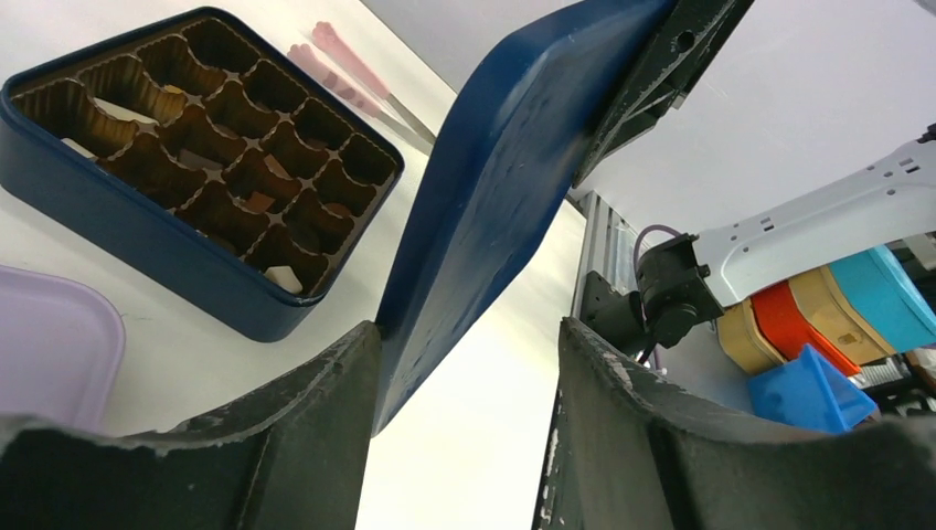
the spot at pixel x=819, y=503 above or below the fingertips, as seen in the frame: below
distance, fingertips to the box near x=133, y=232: 21.3 centimeters
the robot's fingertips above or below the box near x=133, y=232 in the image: below
